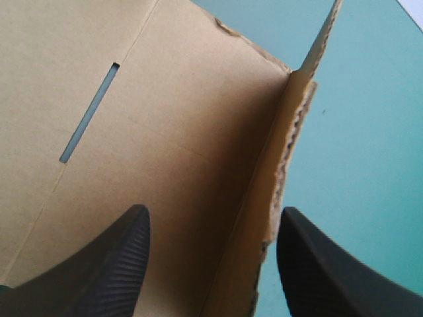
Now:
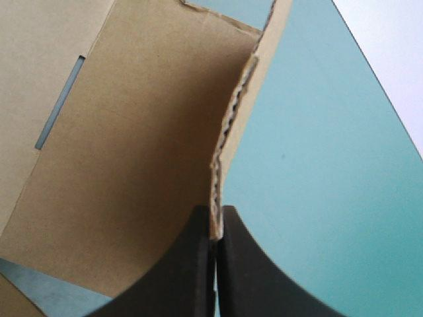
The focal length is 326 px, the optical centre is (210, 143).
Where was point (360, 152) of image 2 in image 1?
[403, 95]
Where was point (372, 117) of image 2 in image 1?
[408, 55]
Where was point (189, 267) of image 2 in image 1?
on the gripper
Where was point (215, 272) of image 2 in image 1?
on the gripper
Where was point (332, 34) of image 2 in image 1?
out of view
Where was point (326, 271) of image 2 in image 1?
[389, 234]
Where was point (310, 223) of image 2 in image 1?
[360, 180]
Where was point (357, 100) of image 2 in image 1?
[388, 37]
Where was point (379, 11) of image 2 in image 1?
out of view
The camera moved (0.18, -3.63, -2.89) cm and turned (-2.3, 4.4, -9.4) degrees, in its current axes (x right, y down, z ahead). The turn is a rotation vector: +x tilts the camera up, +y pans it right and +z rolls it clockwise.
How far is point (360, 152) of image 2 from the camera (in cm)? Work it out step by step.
In image 1: (403, 95)
Lens distortion: small
With the camera's turn undone = (403, 95) rotated by (2.3, -4.4, 9.4) degrees = (377, 113)
Shift in y = 113 − 152 = -39 px
Pixels from centre = 113 − 143 = -30 px
Depth = (focal length × move down − pixels from centre × move ahead) / shift = (326 × (-3.63) − (-30) × (-2.89)) / (-39) = (-1183.38 − 86.7) / (-39) = -1270.08 / (-39) = 32.6 cm
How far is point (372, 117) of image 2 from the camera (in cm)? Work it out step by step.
In image 1: (408, 55)
Lens distortion: small
With the camera's turn undone = (408, 55) rotated by (2.3, -4.4, 9.4) degrees = (389, 76)
Shift in y = 76 − 117 = -41 px
Pixels from centre = 76 − 143 = -67 px
Depth = (focal length × move down − pixels from centre × move ahead) / shift = (326 × (-3.63) − (-67) × (-2.89)) / (-41) = (-1183.38 − 193.63) / (-41) = -1377.01 / (-41) = 33.6 cm
